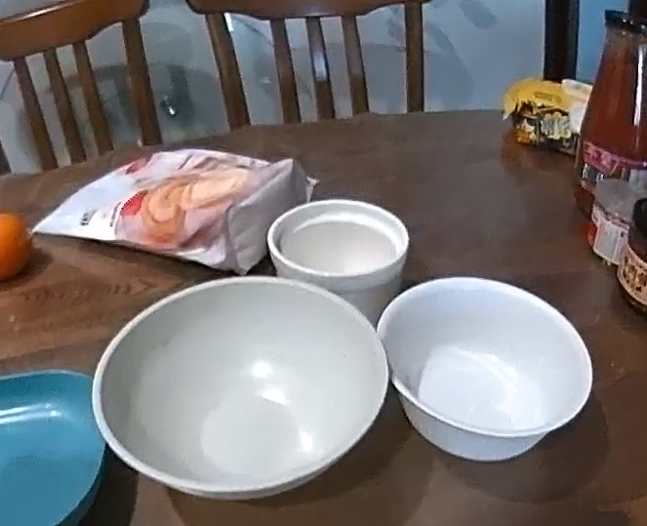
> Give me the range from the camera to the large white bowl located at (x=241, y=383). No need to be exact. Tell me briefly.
It's 331 mm away.
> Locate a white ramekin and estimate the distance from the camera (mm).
(x=339, y=243), 394 mm
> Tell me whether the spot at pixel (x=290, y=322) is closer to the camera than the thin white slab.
This image doesn't seem to have a thin white slab in it.
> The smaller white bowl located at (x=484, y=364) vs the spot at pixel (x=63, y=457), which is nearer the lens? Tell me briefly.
Should be the spot at pixel (x=63, y=457).
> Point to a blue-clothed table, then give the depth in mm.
I don't see the blue-clothed table anywhere in the frame.
